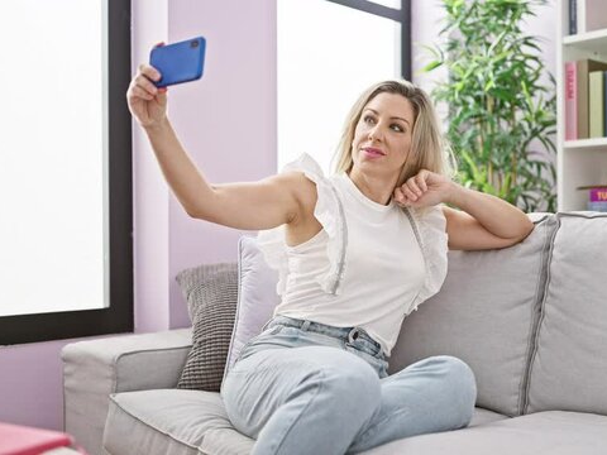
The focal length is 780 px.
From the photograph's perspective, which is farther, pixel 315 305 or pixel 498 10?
pixel 498 10

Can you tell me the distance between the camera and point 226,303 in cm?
209

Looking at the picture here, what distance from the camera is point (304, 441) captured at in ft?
4.06

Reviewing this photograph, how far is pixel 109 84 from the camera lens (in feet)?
8.43

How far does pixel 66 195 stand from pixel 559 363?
5.28 ft

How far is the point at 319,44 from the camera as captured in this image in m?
3.46

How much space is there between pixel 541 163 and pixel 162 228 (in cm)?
162

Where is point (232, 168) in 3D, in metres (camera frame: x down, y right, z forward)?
(-0.20, -0.25, 2.70)

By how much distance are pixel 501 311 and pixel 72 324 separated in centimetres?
137

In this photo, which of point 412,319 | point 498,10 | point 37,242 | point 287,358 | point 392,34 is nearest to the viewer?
point 287,358

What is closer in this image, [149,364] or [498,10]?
[149,364]

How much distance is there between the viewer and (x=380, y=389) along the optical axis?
53.2 inches

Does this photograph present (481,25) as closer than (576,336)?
No

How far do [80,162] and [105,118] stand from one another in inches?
6.6

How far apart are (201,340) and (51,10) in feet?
3.96

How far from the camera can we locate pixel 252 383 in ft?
4.95

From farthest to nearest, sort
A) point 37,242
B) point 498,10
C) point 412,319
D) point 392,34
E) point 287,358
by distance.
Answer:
1. point 392,34
2. point 498,10
3. point 37,242
4. point 412,319
5. point 287,358

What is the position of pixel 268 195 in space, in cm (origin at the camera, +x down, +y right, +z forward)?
(-7, -7, 159)

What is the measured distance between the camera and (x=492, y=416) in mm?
1685

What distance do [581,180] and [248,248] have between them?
1.52 m

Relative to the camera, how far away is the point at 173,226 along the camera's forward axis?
2.53 metres

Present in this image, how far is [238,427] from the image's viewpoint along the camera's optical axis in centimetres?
152

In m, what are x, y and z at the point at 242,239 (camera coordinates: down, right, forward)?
(0.03, -0.16, 2.10)
